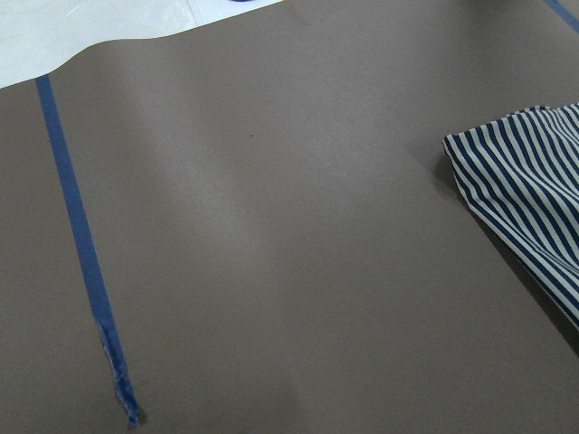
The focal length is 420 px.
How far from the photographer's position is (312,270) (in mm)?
244

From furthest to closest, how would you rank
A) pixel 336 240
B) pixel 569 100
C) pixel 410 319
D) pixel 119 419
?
1. pixel 569 100
2. pixel 336 240
3. pixel 410 319
4. pixel 119 419

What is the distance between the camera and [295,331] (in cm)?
22.9

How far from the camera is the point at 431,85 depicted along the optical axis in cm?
30.8

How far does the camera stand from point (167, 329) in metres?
0.229

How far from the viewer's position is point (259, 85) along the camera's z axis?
0.308 metres

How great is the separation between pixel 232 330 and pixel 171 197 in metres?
0.094

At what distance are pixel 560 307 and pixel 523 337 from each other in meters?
0.030

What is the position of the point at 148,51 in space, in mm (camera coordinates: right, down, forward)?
(-108, -129, 322)

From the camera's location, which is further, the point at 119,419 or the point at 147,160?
the point at 147,160

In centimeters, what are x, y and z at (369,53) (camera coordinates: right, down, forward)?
(6.1, -12.7, 32.2)

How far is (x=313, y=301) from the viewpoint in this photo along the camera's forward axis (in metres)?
0.236

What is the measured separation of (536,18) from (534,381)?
0.939ft

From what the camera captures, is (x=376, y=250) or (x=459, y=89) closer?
(x=376, y=250)

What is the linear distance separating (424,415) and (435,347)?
0.114 feet

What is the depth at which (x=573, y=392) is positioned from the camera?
0.706 feet

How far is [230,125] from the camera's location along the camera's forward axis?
0.291 meters

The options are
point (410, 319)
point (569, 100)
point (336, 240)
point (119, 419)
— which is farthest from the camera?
point (569, 100)

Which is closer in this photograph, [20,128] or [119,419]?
[119,419]

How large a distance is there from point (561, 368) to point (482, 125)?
6.22 inches

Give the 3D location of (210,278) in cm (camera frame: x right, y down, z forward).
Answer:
(-4.6, 3.4, 24.2)

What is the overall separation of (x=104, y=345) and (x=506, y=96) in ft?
1.019

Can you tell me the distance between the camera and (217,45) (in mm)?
325
